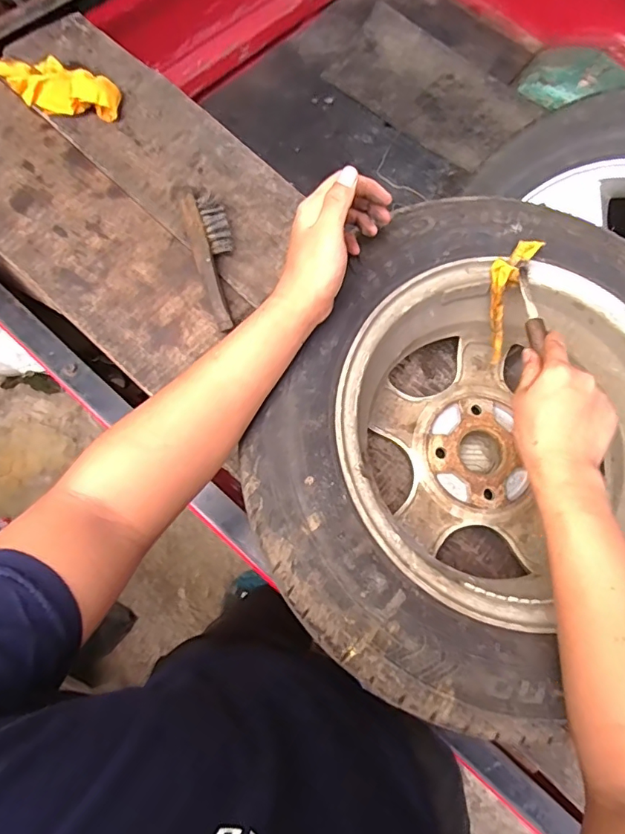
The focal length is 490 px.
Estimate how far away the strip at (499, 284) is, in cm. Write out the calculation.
Edges: (543, 242), (492, 365)
Real size ≈ 14.5 cm
Size in the image = √((543 − 492)² + (365 − 242)²) = 133 px
Depth = focal length × real size ÷ size in the image = 490 × 14.5 ÷ 133 = 53.4 cm
